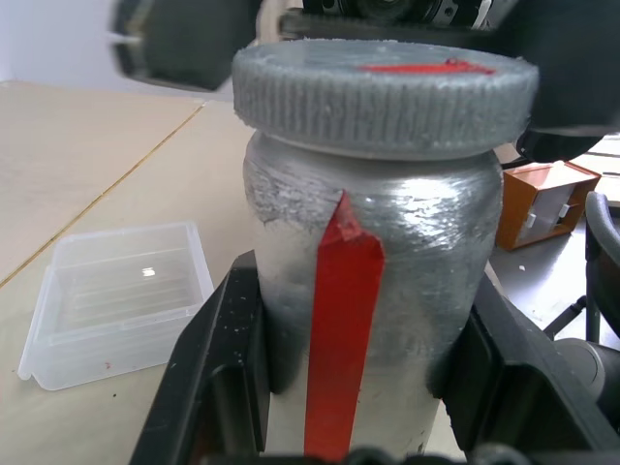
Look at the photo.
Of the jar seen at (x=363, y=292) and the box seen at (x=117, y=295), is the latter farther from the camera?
yep

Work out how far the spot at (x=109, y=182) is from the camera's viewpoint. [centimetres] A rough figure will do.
39 cm.

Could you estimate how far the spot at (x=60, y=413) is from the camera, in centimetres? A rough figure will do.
About 18 cm.

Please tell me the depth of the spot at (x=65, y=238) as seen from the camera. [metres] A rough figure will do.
The camera is 0.21 m from the spot at (x=65, y=238).

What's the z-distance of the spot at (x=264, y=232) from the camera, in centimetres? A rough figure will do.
6 cm from the camera.

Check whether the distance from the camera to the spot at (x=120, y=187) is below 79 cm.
yep

